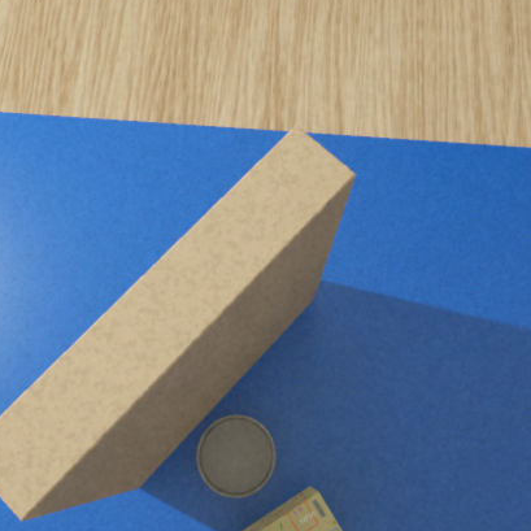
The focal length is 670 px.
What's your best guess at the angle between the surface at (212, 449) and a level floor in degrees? 0
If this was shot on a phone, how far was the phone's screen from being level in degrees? 16
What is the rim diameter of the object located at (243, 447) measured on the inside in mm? 56
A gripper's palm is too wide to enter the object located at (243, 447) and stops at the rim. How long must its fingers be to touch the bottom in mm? 8
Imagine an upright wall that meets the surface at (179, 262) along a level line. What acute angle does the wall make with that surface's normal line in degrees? 0
